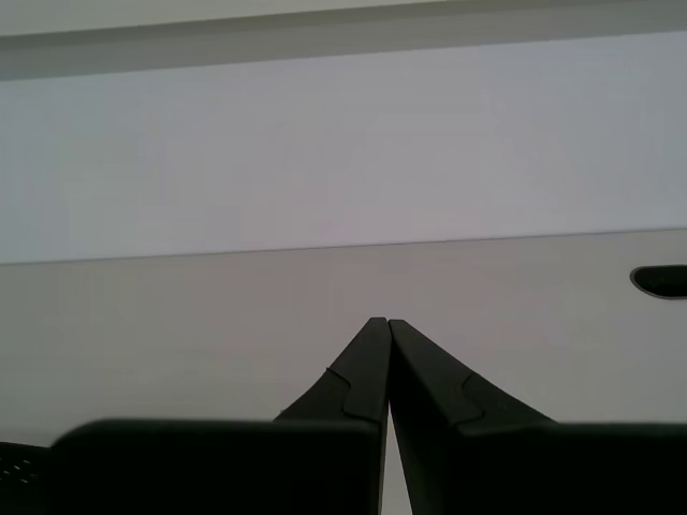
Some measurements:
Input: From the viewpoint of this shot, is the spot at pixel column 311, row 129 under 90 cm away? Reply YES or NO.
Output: YES
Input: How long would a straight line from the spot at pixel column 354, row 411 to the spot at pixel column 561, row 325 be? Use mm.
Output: 430 mm
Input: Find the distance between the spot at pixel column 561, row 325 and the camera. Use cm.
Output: 42.7 cm
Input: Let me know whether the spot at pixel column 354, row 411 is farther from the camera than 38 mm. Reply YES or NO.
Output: YES
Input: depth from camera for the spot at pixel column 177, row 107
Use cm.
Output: 46.4 cm
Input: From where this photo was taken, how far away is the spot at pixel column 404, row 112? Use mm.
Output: 459 mm
